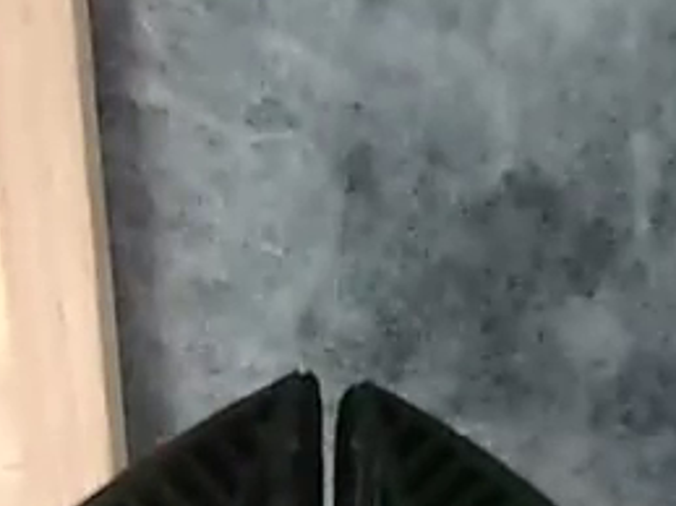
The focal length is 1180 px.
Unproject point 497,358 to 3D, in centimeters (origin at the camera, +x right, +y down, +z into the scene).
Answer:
(2.0, 1.3, 14.9)

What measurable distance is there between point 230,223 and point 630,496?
61 mm

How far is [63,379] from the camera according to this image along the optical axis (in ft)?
0.46

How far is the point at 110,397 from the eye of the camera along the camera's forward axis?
0.468 feet

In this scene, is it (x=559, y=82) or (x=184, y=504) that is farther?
(x=559, y=82)

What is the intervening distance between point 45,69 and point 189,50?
0.059 feet

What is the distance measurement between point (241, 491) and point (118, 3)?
0.06 metres

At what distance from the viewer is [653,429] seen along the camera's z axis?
0.15 metres

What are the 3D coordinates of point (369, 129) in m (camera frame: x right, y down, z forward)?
(0.004, -0.015, 0.144)

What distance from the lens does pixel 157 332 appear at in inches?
5.83

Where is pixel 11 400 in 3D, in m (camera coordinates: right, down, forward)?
(-0.040, 0.018, 0.146)

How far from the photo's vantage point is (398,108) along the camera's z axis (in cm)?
14.3

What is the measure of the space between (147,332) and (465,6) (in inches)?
2.21

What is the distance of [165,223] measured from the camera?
14.6 centimetres

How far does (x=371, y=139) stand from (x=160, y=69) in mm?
27

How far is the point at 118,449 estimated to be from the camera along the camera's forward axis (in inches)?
5.71

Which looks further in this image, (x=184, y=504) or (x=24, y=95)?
(x=24, y=95)

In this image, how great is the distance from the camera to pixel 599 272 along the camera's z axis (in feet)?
0.48

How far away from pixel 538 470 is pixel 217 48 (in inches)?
2.61

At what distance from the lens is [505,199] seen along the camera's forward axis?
0.14 meters
